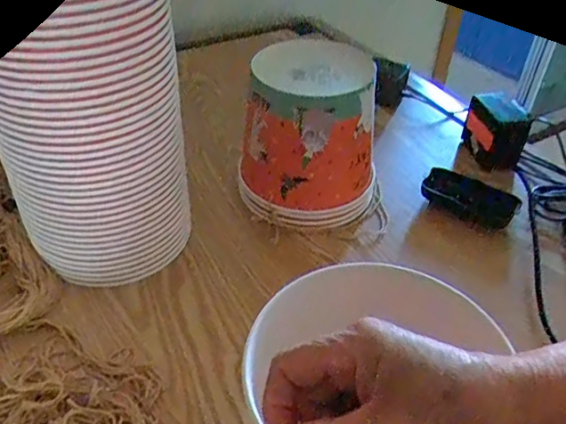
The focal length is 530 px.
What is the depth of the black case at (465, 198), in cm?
59.5
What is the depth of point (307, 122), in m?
0.52
